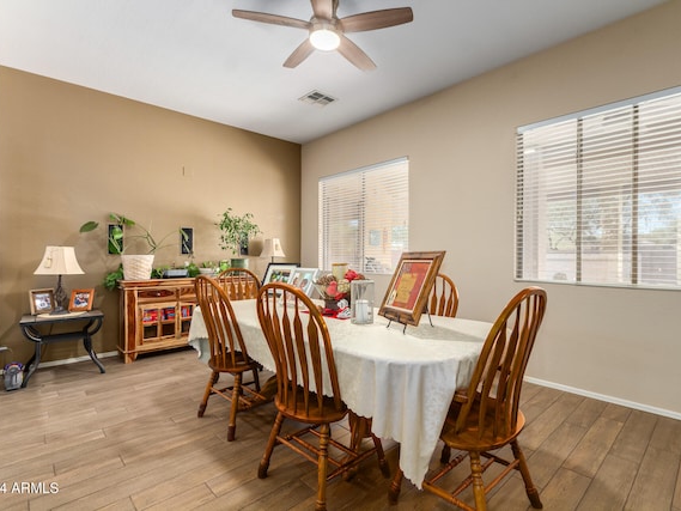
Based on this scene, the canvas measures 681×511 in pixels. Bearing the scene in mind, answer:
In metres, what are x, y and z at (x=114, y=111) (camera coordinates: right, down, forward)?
(-2.45, -1.56, 3.99)

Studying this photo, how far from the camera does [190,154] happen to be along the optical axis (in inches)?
178

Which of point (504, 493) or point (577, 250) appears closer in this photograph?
point (504, 493)

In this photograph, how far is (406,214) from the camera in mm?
4120

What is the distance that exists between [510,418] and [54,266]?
12.2 feet

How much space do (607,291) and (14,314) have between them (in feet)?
16.9

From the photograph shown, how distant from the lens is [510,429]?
1.35 m

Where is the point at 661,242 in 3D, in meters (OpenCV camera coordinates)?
(2.25, -0.09, 2.39)

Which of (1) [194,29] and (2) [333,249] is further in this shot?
(2) [333,249]

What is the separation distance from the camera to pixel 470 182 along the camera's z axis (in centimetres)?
344

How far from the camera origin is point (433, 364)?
4.10 feet

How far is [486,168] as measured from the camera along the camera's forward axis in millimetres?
3323

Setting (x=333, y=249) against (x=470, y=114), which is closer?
(x=470, y=114)

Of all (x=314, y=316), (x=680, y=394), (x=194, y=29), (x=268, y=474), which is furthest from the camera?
(x=194, y=29)

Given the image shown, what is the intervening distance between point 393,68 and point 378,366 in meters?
2.93

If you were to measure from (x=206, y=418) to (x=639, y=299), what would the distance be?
10.3 ft

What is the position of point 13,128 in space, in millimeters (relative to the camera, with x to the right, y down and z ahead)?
(-3045, -1186, 3476)

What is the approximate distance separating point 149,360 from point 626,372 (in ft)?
14.0

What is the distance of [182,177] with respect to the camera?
14.7ft

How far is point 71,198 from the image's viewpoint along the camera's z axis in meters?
3.77

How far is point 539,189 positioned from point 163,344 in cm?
402

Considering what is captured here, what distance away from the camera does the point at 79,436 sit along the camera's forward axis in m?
2.23

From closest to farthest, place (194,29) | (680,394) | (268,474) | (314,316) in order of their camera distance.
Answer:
(314,316) → (268,474) → (680,394) → (194,29)
